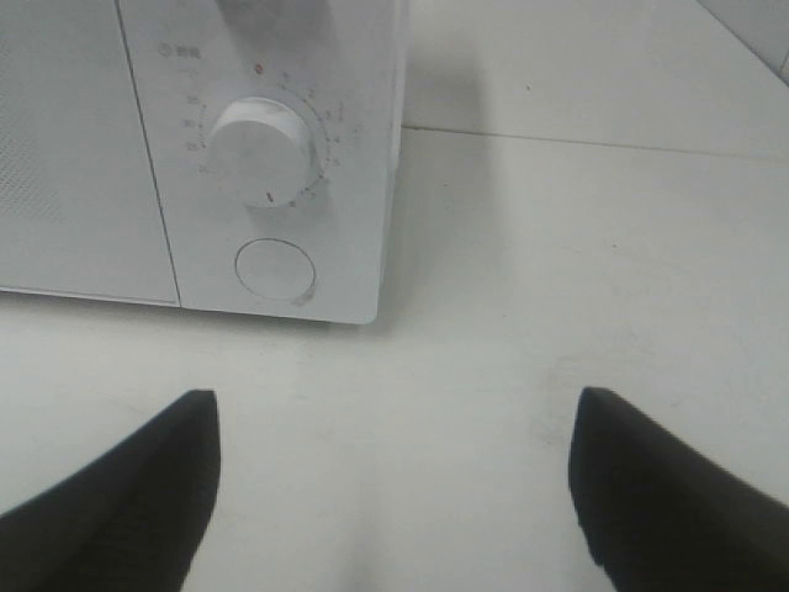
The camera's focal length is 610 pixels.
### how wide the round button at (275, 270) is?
Something like 34 mm.

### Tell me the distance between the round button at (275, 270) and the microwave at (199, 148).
Around 63 mm.

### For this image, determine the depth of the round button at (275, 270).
275 mm.

